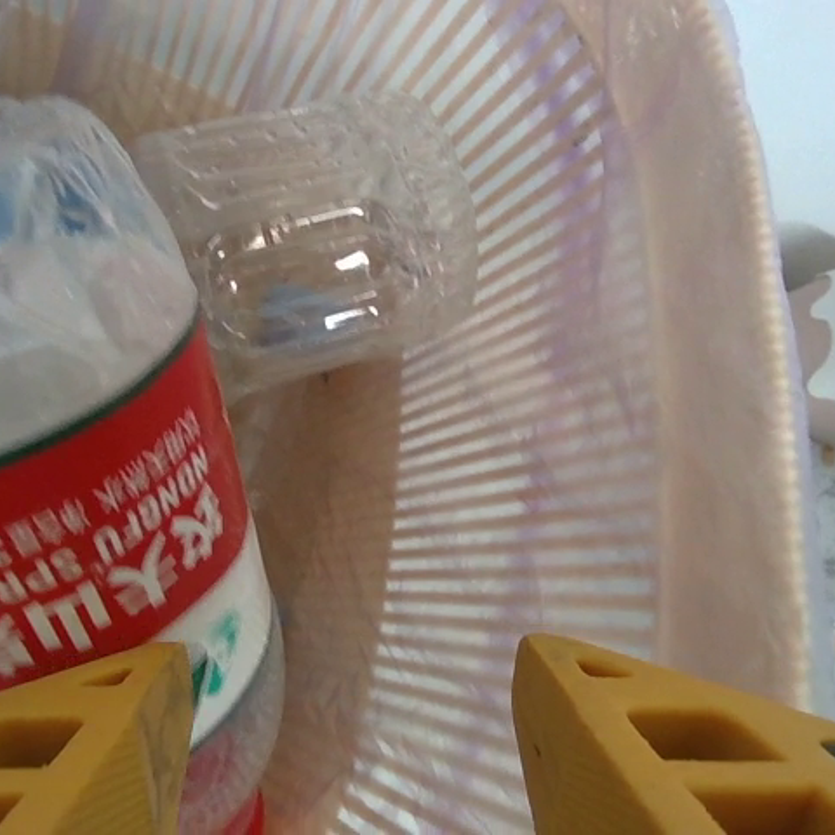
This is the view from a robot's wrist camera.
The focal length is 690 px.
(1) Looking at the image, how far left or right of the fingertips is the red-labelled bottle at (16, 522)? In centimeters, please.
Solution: Approximately 3.8 cm left.
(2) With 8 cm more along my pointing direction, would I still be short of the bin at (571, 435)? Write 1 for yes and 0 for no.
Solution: 0
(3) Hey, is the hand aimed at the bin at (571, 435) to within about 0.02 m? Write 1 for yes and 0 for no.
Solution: 0
